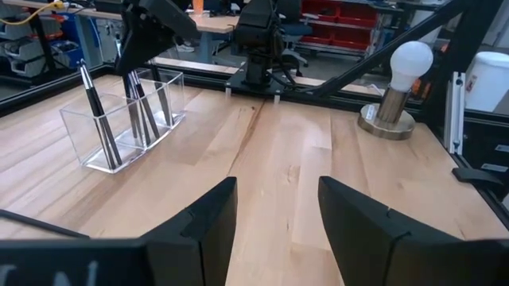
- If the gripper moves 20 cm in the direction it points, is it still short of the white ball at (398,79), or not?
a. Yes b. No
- a
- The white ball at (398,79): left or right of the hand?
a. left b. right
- b
